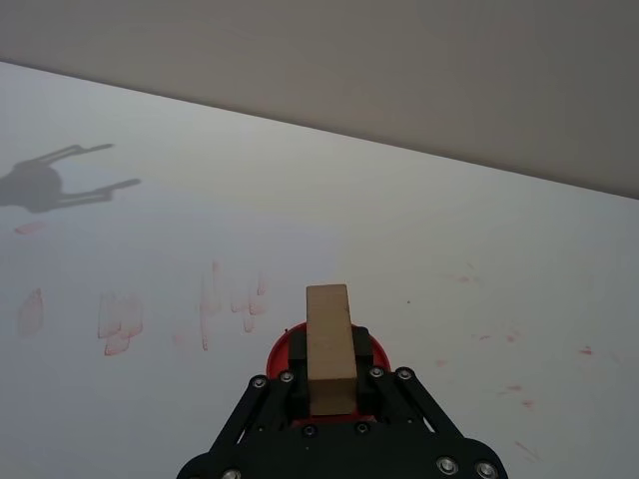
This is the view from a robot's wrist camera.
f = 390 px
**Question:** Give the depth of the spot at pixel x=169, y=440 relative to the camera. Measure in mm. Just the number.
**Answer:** 183

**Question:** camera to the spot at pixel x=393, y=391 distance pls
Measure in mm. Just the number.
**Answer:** 136

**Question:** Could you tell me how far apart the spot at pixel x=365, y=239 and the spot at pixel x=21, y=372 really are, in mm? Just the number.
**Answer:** 229

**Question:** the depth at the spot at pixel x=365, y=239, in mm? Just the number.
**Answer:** 306

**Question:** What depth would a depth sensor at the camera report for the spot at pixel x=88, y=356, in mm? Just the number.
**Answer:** 216

